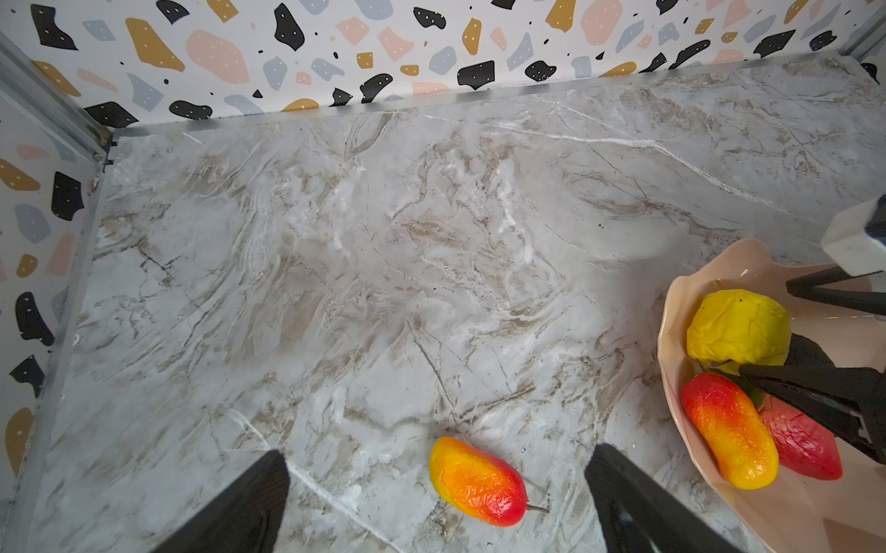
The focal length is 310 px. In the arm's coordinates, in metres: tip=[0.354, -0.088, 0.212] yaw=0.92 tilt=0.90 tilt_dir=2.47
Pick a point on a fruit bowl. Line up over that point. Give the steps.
Fruit bowl: pixel (795, 528)
Where the gripper would land: (429, 453)
Error right in the picture ~ 0.296 m
Error up in the picture ~ -0.052 m
Picture right, in the arm's axes = (cos(yaw), sin(yaw)) = (cos(0.92), sin(0.92)) = (0.606, 0.796)
Picture up, in the arm's axes = (-sin(yaw), cos(yaw)) = (-0.796, 0.606)
Move = error right * picture right + error up * picture up = 0.296 * (0.606, 0.796) + (-0.052) * (-0.796, 0.606) = (0.221, 0.204) m
New position = tip + move = (0.354, -0.088) + (0.221, 0.204) = (0.575, 0.116) m
Length of the move = sqrt(0.221**2 + 0.204**2) = 0.301 m
Already lined up (within 0.02 m)? 0.301 >= 0.02, so no
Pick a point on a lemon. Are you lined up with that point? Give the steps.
Lemon: pixel (739, 329)
Where the gripper would land: (429, 453)
Error right in the picture ~ 0.251 m
Error up in the picture ~ 0.084 m
Picture right, in the arm's axes = (cos(yaw), sin(yaw)) = (cos(0.92), sin(0.92)) = (0.606, 0.796)
Picture up, in the arm's axes = (-sin(yaw), cos(yaw)) = (-0.796, 0.606)
Move = error right * picture right + error up * picture up = 0.251 * (0.606, 0.796) + 0.084 * (-0.796, 0.606) = (0.085, 0.251) m
New position = tip + move = (0.354, -0.088) + (0.085, 0.251) = (0.439, 0.163) m
Length of the move = sqrt(0.085**2 + 0.251**2) = 0.265 m
Lined up (within 0.02 m)? 0.265 >= 0.02, so no
